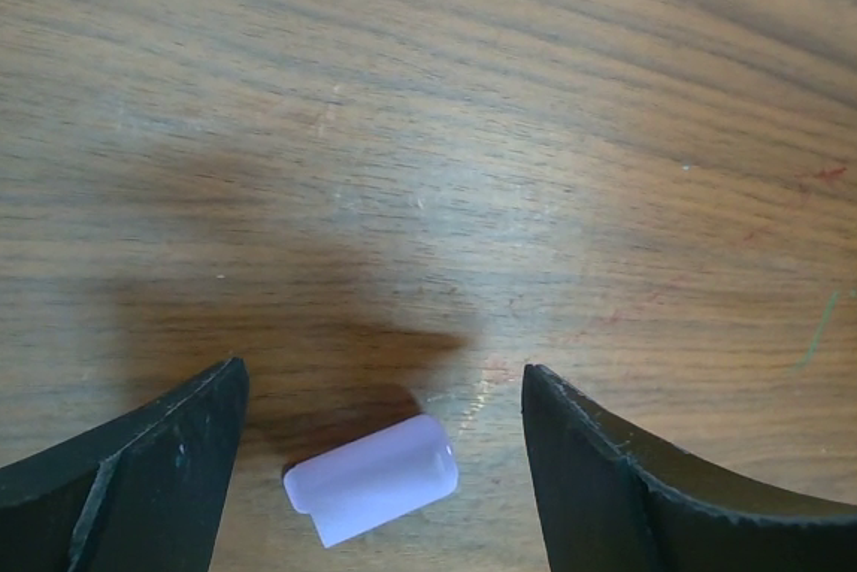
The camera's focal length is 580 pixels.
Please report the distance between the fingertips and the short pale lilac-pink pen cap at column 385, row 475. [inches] 1.0 in
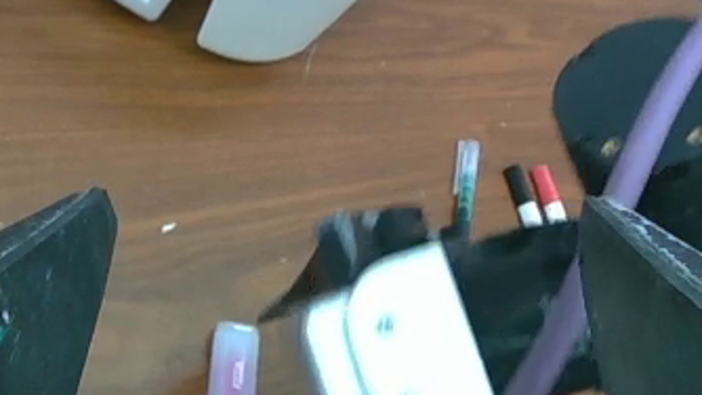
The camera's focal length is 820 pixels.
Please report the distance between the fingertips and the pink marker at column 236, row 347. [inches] 11.3 in
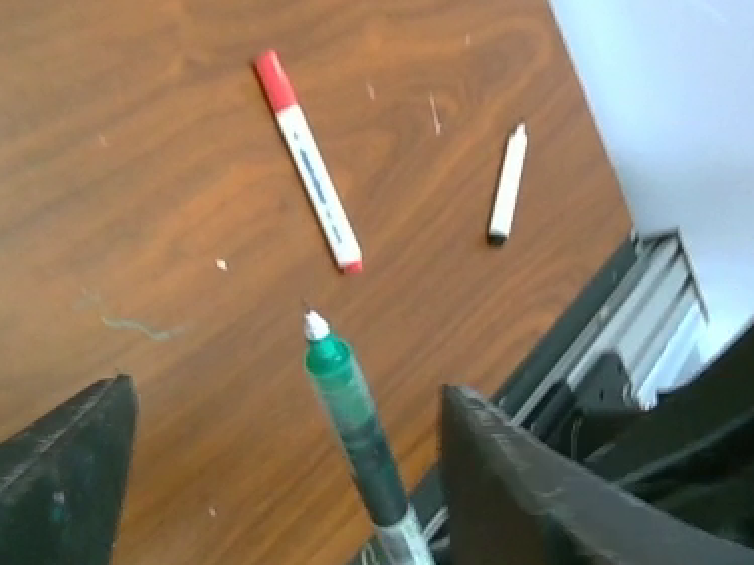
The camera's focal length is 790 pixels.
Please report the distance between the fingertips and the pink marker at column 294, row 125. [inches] 11.0 in
